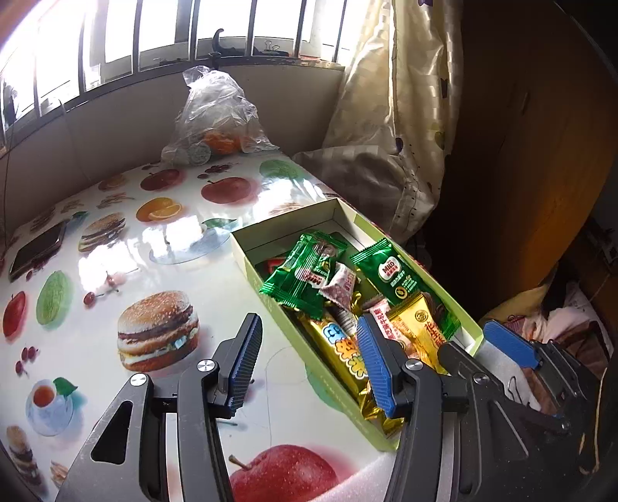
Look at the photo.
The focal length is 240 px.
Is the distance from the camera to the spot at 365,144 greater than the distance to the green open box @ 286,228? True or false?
True.
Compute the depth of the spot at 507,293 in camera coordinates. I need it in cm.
63.8 cm or so.
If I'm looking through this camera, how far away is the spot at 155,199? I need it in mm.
Close to 326 mm.
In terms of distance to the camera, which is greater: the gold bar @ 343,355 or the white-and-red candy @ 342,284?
Probably the white-and-red candy.
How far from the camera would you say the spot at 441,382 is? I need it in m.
Around 0.064 m.
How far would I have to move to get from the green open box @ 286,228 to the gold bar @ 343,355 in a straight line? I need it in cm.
roughly 16.5 cm
